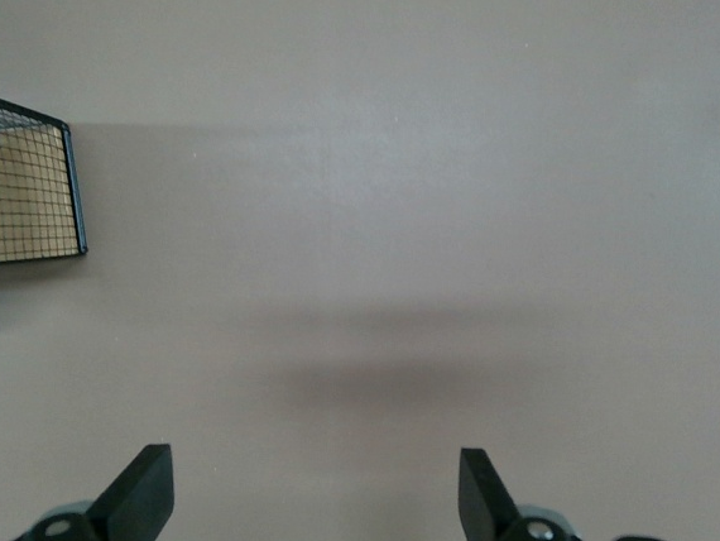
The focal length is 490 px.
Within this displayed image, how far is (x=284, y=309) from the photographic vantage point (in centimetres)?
58.0

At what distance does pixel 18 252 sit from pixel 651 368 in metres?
0.74

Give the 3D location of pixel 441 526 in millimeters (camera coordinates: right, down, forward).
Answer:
(102, 322, 604)

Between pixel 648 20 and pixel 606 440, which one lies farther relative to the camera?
pixel 606 440

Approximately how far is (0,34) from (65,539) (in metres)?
0.66

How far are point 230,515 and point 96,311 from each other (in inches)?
12.08

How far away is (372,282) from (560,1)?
36.8 cm

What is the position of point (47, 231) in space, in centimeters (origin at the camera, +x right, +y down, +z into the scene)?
(-36.3, -4.5, 55.9)

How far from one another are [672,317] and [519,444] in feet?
0.76

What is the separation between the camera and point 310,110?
0.56 metres

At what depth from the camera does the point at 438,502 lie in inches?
23.65

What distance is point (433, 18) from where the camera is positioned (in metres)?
0.54

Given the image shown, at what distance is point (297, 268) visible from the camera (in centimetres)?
57.4

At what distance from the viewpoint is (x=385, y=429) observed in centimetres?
59.2

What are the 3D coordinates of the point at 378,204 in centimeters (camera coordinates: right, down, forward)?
(2.1, -7.6, 56.3)

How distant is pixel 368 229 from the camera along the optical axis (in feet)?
1.86

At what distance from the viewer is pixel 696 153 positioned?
0.55 m

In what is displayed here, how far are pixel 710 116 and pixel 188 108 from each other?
58.1 centimetres

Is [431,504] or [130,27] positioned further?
[431,504]

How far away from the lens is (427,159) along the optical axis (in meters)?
0.56

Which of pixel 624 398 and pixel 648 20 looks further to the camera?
pixel 624 398
